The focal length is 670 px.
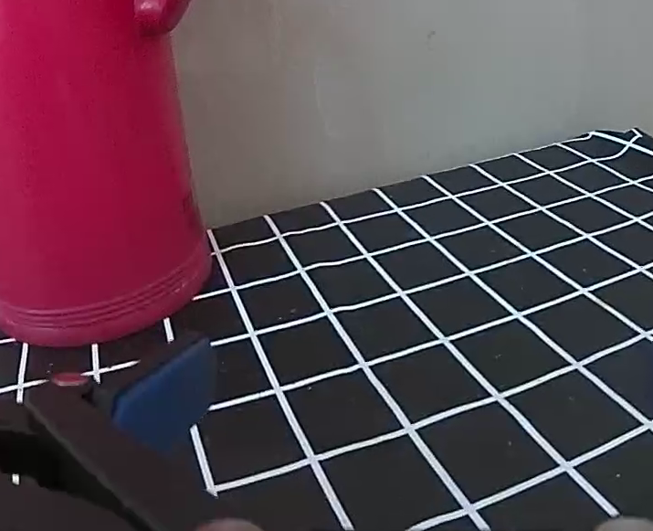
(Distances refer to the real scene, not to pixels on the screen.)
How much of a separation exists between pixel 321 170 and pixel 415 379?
23.4 cm

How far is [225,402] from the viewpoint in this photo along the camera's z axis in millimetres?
290

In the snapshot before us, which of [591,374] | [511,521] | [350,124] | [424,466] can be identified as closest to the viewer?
[511,521]

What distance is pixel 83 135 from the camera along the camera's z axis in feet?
1.016

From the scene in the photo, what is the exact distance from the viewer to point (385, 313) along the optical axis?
33.9 cm

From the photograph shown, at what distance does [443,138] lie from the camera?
510 millimetres

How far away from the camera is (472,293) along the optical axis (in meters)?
0.345

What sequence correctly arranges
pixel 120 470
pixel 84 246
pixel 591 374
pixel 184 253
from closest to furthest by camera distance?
pixel 120 470 < pixel 591 374 < pixel 84 246 < pixel 184 253

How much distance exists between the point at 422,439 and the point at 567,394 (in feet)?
0.209

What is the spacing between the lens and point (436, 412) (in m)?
0.269

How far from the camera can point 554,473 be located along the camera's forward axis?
228 millimetres

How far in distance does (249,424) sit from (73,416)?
0.198m

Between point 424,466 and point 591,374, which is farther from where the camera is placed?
point 591,374

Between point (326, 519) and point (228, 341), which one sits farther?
point (228, 341)

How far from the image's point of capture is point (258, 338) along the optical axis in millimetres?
333

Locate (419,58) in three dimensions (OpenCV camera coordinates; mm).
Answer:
(67, -152, 480)

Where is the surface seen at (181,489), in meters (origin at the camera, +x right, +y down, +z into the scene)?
(-0.016, 0.024, 0.069)

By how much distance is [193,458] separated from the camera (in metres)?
0.261

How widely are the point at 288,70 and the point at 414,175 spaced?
130mm

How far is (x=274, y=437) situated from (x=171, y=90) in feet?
0.609

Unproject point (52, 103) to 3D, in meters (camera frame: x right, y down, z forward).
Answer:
(-0.133, -0.072, 0.299)

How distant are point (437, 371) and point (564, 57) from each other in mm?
347

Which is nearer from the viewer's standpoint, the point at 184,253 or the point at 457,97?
the point at 184,253
